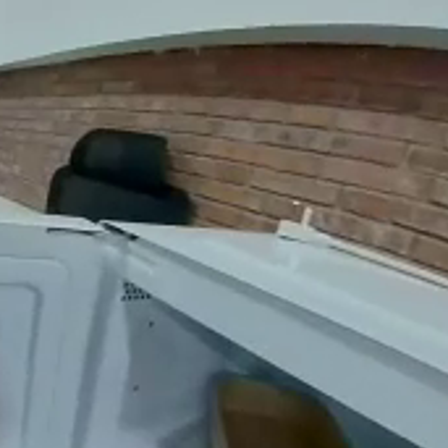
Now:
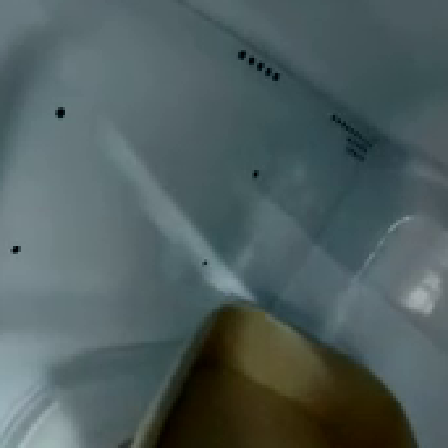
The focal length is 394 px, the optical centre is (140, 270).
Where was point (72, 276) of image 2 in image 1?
[163, 398]
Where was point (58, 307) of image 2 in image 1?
[160, 416]
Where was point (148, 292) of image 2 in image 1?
[199, 395]
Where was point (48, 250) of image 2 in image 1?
[152, 389]
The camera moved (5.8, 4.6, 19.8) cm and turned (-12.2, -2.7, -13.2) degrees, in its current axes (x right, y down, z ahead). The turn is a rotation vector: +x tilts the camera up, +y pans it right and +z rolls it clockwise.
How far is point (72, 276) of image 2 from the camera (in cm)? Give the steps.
Match in image 1: (163, 398)
Lens distortion: small
With the camera's turn undone = (163, 398) rotated by (12.2, 2.7, 13.2) degrees = (161, 315)
Shift in x = 161 - 72 = 89 px
Pixels from centre = 161 - 140 = 21 px
Depth = (focal length · move right - pixels from centre · move ahead) / shift = (394 · 5.8 - 21 · 19.8) / 89 = (2285.2 - 415.8) / 89 = 1869.4 / 89 = 21.0 cm
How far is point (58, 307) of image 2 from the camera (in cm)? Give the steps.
Match in image 1: (160, 416)
Lens distortion: too large to triangulate
Estimated depth ≈ 20.7 cm
